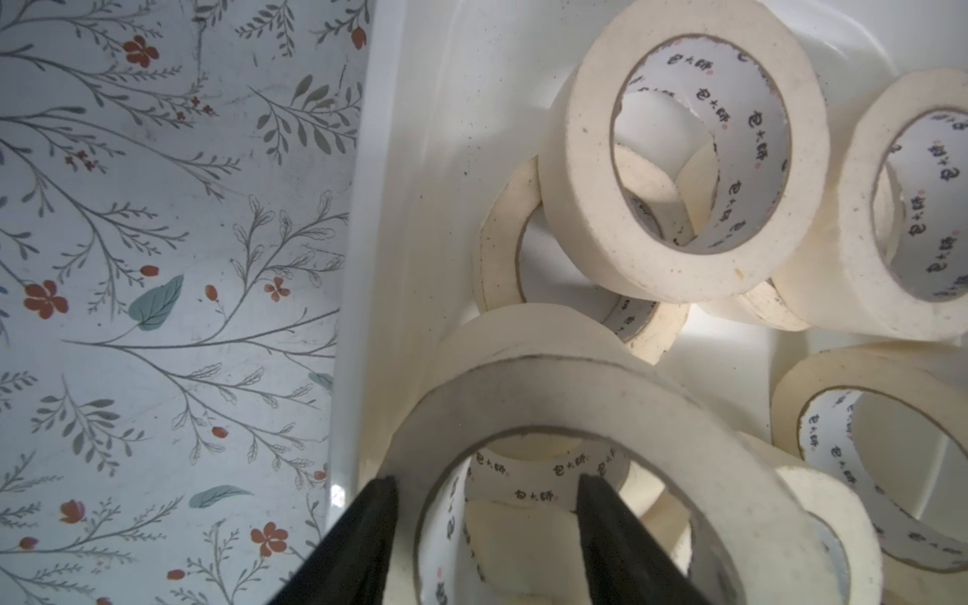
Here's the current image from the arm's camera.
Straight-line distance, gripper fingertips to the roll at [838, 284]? approx 0.179 meters
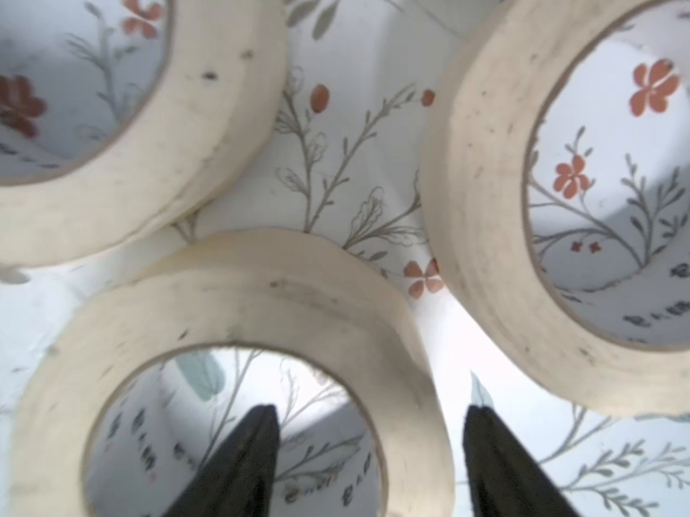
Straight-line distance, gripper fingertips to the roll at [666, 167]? approx 0.121 meters
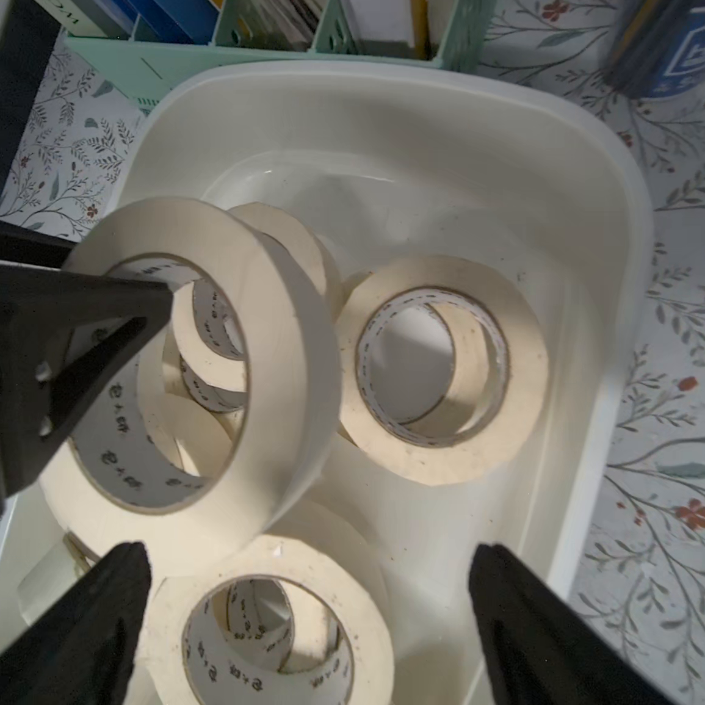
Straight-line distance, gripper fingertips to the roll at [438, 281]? approx 0.170 meters
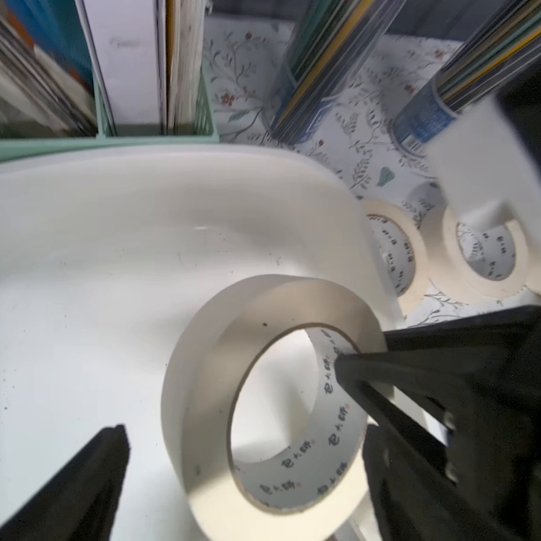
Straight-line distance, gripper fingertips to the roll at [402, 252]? approx 0.291 meters
